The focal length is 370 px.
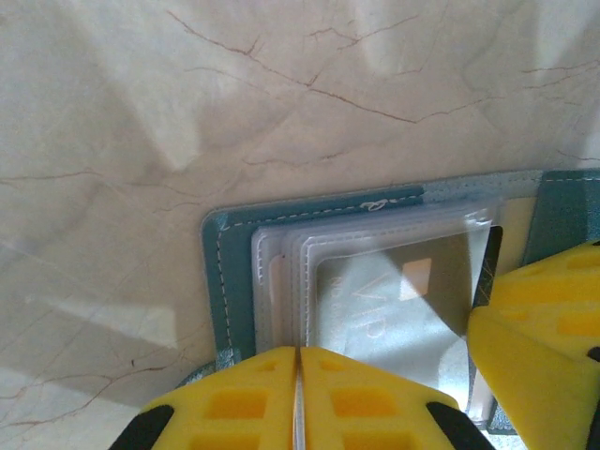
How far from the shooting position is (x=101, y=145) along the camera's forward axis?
70mm

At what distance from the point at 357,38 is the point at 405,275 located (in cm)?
5.7

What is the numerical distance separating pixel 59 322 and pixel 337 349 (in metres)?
0.064

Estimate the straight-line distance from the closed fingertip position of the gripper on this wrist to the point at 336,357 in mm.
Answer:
15

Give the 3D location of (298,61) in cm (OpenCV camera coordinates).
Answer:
(0.1, -3.5, 7.8)

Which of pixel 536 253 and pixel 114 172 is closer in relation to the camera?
pixel 114 172

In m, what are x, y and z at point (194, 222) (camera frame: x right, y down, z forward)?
(-0.022, -0.001, 0.082)

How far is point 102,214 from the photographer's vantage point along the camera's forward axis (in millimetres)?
74

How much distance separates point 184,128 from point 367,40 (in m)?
0.045

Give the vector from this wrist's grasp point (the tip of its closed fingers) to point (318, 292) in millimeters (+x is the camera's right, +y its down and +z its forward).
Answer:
(5, -19, -5)

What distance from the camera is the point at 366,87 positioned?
8.5 centimetres

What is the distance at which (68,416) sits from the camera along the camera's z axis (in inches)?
3.40

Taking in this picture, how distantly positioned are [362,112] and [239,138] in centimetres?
3.0

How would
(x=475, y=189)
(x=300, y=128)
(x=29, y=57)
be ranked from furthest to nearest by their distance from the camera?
1. (x=475, y=189)
2. (x=300, y=128)
3. (x=29, y=57)

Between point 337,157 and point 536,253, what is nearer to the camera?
point 337,157

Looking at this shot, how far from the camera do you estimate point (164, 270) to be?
0.272ft

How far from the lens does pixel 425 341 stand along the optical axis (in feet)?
0.340

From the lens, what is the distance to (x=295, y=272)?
0.084 meters

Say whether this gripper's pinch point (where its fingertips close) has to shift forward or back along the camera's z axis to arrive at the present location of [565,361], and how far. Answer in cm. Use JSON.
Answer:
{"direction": "back", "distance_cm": 2.1}

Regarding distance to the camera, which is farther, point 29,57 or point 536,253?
point 536,253

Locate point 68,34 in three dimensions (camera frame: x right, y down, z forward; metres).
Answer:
(-0.039, -0.033, 0.062)

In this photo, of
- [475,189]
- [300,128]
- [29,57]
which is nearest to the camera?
[29,57]

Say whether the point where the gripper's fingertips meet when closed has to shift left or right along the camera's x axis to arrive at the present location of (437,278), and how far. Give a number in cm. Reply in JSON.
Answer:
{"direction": "right", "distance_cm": 3.7}

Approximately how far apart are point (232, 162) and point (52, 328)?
53 millimetres

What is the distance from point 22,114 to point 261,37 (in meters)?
0.046

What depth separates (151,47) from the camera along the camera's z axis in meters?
0.067

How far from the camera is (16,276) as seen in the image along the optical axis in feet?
0.237
